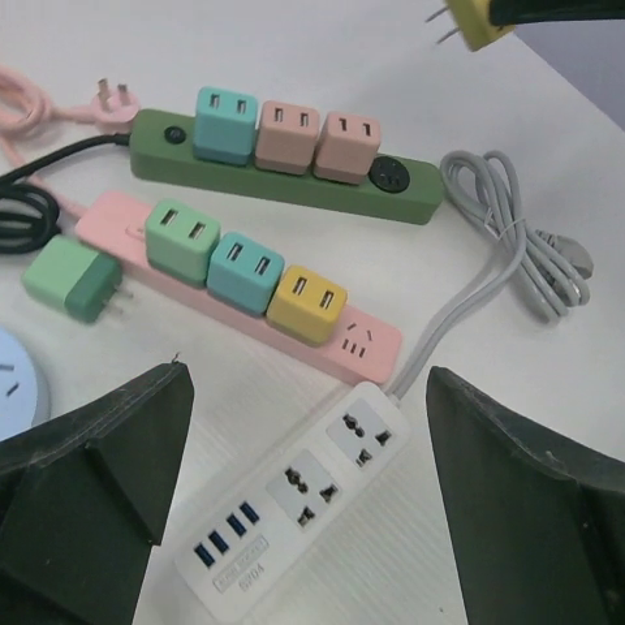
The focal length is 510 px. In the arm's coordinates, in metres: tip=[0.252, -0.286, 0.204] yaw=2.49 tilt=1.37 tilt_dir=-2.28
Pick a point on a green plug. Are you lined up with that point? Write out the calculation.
Green plug: at (73, 279)
Where the gripper would land if lowered straight down: (233, 477)
Error right in the image ≈ -0.111 m
Error up in the image ≈ 0.108 m
Image right, in the arm's axes = (cos(yaw), sin(yaw)) = (cos(2.49), sin(2.49)) = (-0.795, 0.606)
Image up, in the arm's axes = (-sin(yaw), cos(yaw)) = (-0.606, -0.795)
Move = error right * image right + error up * image up = -0.111 * (-0.795, 0.606) + 0.108 * (-0.606, -0.795) = (0.023, -0.153) m
Target = tip + move = (0.252, -0.286) + (0.023, -0.153) = (0.275, -0.439) m
Distance to move = sqrt(0.023^2 + (-0.153)^2) = 0.155 m
Lined up (within 0.02 m)? 0.155 >= 0.02, so no
